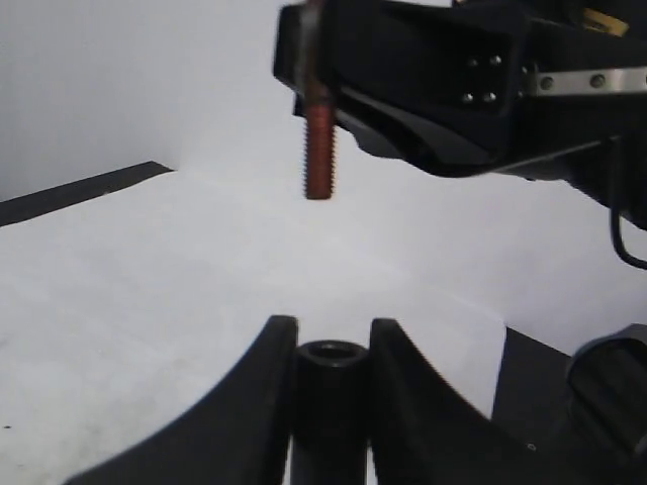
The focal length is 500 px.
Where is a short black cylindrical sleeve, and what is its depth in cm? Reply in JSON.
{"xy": [331, 405], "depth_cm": 10.2}
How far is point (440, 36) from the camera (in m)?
0.142
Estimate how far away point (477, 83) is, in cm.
15.3
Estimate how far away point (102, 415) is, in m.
0.407
